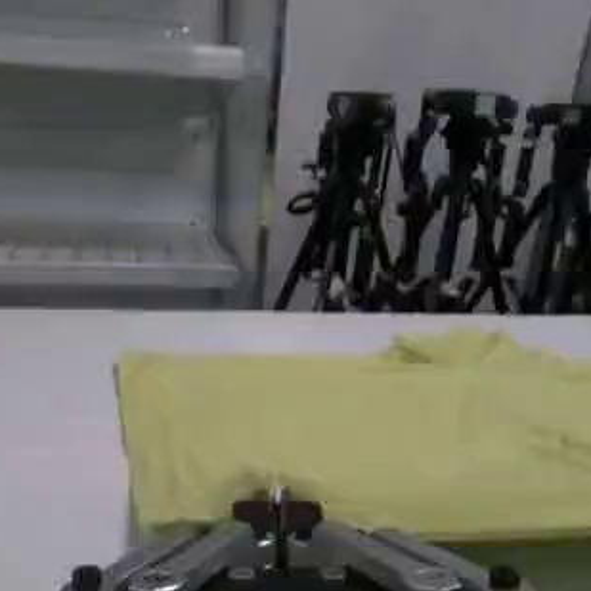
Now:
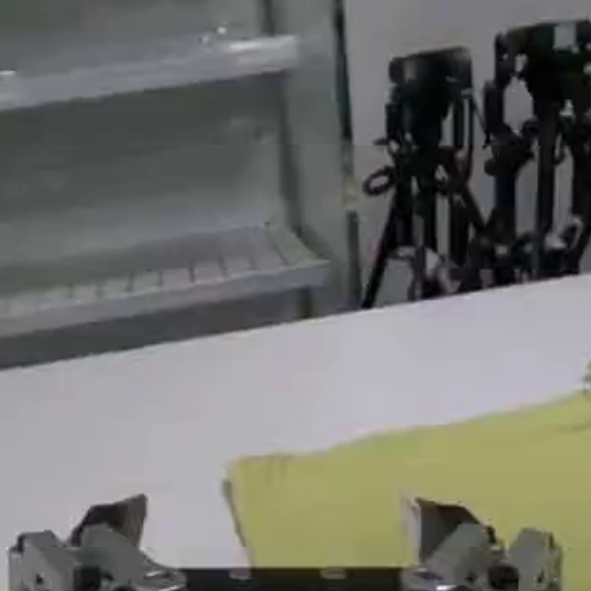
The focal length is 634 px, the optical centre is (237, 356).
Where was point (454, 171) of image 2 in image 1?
[368, 206]
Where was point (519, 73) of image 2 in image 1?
[441, 130]
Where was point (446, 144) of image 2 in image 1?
[366, 180]
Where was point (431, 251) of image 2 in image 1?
[338, 276]
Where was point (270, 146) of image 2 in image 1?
[206, 151]
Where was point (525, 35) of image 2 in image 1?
[449, 96]
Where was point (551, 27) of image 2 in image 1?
[474, 95]
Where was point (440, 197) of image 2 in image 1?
[354, 229]
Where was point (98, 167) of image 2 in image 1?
[35, 135]
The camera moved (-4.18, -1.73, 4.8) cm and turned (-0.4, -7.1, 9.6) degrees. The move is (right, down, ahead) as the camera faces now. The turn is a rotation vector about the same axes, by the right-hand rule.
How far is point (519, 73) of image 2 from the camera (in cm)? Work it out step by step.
Same point in image 1: (441, 130)
Lens distortion: small
Without the rotation = (441, 130) rotated by (0.4, 7.1, -9.6) degrees = (488, 75)
Disparity in x = 488 − 519 = -31 px
Pixels from centre = 488 − 237 = 251 px
Depth = (focal length × move right − pixels from centre × move ahead) ÷ disparity = (634 × (-4.18) − 251 × 4.8) ÷ (-31) = (-2650.12 − 1204.8) ÷ (-31) = -3854.92 ÷ (-31) = 124.4 cm
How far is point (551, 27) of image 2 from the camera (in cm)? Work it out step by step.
Same point in image 1: (474, 95)
Lens distortion: small
Without the rotation = (474, 95) rotated by (0.4, 7.1, -9.6) degrees = (518, 31)
Disparity in x = 518 − 551 = -33 px
Pixels from centre = 518 − 237 = 281 px
Depth = (focal length × move right − pixels from centre × move ahead) ÷ disparity = (634 × (-4.18) − 281 × 4.8) ÷ (-33) = (-2650.12 − 1348.8) ÷ (-33) = -3998.92 ÷ (-33) = 121.2 cm
